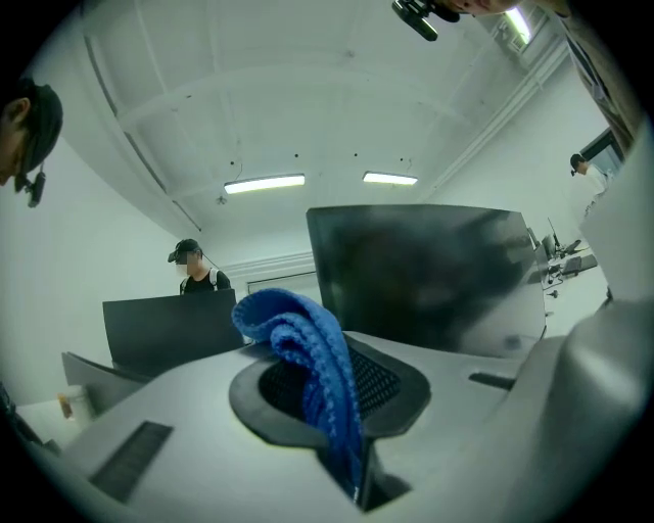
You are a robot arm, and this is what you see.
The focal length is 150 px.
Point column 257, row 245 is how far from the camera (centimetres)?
317.6 centimetres
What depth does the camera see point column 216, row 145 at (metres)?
1.676 metres
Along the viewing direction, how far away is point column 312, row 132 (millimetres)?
1952 millimetres
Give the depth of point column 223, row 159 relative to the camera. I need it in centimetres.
193.0 centimetres
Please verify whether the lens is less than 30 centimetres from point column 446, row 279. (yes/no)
Yes
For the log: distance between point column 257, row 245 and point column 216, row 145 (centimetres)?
204.2 centimetres
